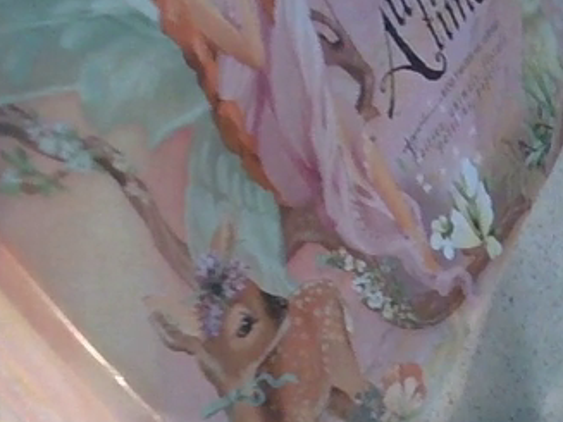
lens-to-point x=240, y=126 distance - 145 millimetres
camera range to point x=157, y=178 - 128 millimetres
point x=424, y=204 z-depth - 196 millimetres
point x=240, y=126 ↔ point x=334, y=135 distance - 32 millimetres
point x=57, y=212 distance from viewpoint - 113 millimetres
Euclidean distance point x=157, y=178 to point x=69, y=71 - 25 millimetres
point x=69, y=71 distance from lens - 118 millimetres
